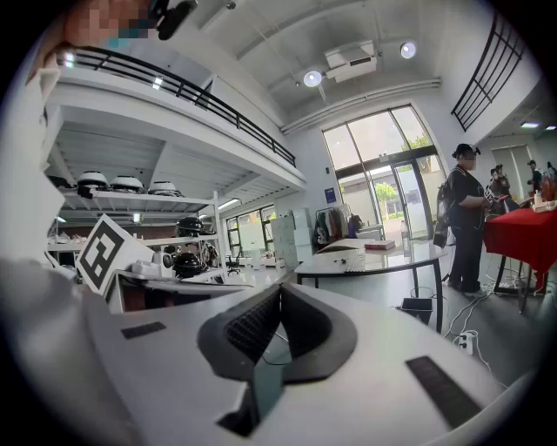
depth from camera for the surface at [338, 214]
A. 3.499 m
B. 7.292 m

A. 3.499 m

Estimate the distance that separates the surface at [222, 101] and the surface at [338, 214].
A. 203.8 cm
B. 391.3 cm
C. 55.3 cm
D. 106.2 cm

B. 391.3 cm

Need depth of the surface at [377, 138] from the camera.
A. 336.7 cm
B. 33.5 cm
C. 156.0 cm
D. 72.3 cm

A. 336.7 cm

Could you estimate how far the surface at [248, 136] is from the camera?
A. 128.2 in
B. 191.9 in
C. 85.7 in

C. 85.7 in

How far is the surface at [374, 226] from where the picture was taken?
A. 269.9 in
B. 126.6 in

B. 126.6 in

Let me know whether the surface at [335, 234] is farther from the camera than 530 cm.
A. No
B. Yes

A. No

